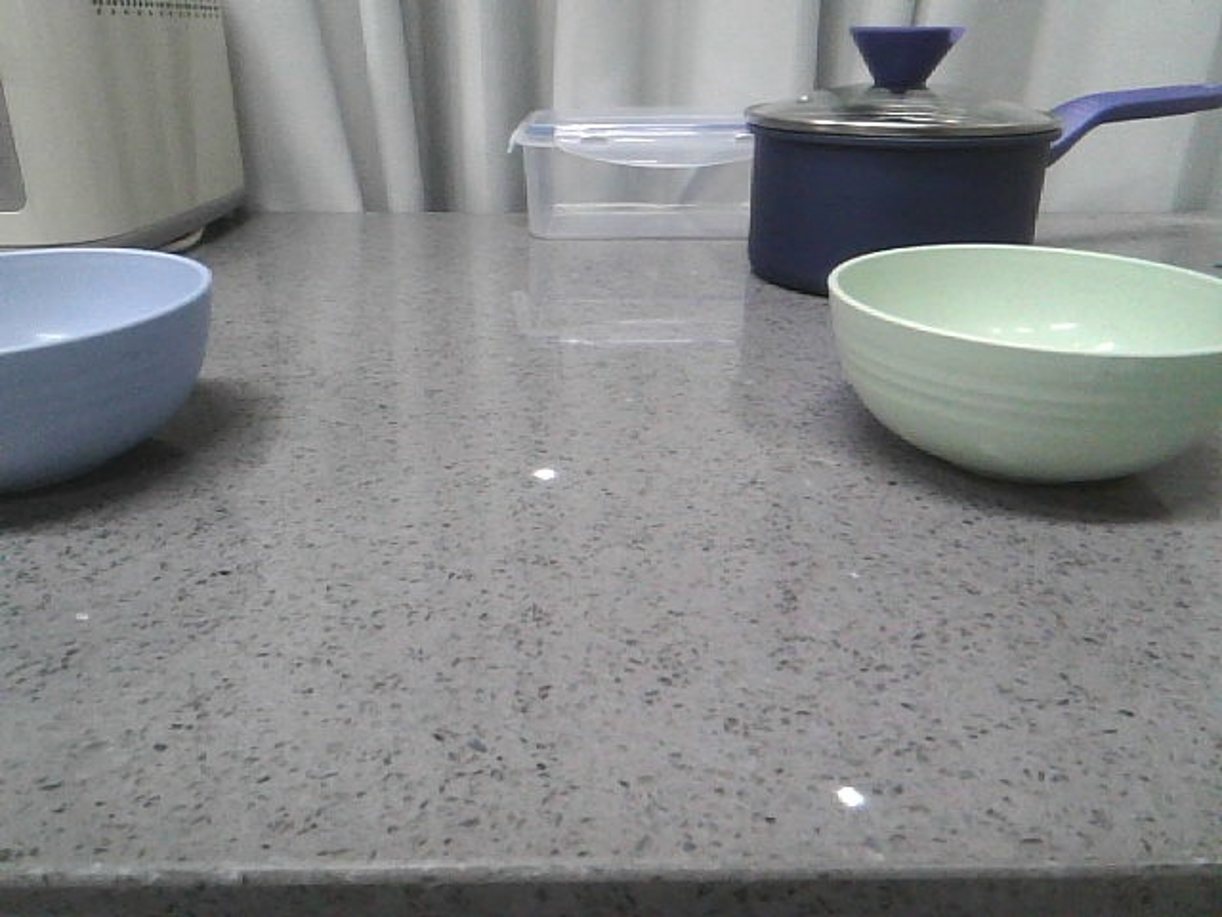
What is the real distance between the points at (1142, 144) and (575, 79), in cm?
45.3
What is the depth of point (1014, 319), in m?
0.371
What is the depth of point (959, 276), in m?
0.372
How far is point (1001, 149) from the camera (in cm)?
47.0
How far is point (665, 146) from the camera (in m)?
0.616
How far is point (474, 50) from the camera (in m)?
0.728
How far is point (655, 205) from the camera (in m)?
0.823
